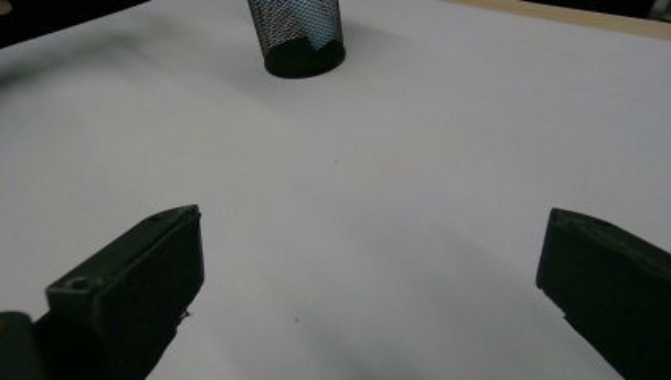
Q1. Given 9.4cm, is the spot at pixel 570,345 nearer the camera than that?
A1. No

Q2. What depth does the camera see the spot at pixel 252,141 at?
A2. 26.3cm

Q3. Estimate depth: the spot at pixel 511,84.
A3. 26.6cm

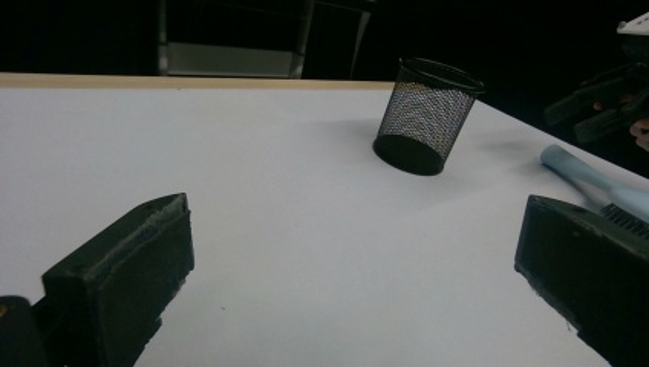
Q4. Given 50cm, is the spot at pixel 68,51 nearer the camera than that?
A4. No

Q5. What depth does the camera see the spot at pixel 394,276 at?
A5. 22.3cm

Q6. Estimate depth: the spot at pixel 167,14.
A6. 144.4cm

